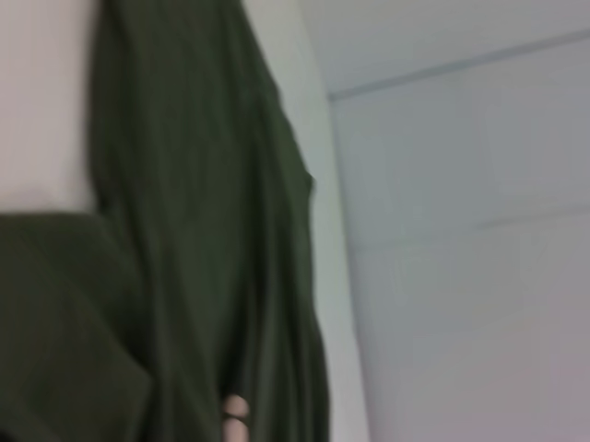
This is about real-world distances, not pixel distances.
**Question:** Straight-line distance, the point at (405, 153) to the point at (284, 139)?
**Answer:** 20.7 in

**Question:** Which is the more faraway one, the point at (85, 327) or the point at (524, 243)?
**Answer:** the point at (524, 243)

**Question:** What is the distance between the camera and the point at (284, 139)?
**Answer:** 27.3 in

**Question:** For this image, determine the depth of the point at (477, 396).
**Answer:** 35.8 in

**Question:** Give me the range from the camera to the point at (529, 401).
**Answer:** 34.8 in

